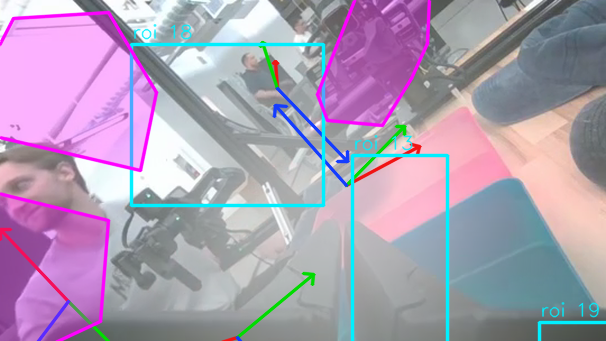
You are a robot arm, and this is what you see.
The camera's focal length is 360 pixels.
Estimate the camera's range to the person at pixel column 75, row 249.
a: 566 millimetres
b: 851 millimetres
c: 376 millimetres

b

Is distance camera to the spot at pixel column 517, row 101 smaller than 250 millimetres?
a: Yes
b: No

b

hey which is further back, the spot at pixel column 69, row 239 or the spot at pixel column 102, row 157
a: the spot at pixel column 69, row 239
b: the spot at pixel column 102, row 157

b

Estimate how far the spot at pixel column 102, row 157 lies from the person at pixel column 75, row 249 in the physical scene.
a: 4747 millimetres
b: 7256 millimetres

a

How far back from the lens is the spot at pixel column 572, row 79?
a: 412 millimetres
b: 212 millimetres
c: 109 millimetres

a

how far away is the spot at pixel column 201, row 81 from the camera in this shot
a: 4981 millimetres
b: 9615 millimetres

a

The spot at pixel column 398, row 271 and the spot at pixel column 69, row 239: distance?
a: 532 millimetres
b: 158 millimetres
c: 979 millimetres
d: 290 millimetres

c

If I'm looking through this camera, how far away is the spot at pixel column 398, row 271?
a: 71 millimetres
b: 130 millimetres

a

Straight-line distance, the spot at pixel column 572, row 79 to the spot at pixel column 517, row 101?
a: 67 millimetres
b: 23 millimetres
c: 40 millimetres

a

